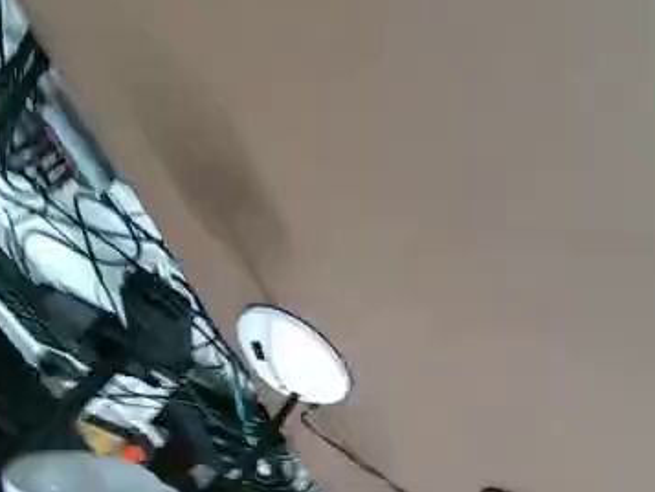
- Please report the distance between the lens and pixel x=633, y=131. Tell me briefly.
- Depth: 378 mm.
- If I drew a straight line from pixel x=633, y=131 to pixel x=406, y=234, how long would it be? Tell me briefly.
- ~195 mm
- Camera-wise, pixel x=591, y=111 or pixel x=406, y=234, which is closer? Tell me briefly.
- Pixel x=591, y=111 is nearer the lens.
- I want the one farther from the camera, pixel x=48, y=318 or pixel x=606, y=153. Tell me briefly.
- It's pixel x=48, y=318.
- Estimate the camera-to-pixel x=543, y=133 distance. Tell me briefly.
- The camera is 412 mm from pixel x=543, y=133.
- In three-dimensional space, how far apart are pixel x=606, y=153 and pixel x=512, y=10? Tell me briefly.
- Roughly 93 mm in a straight line.
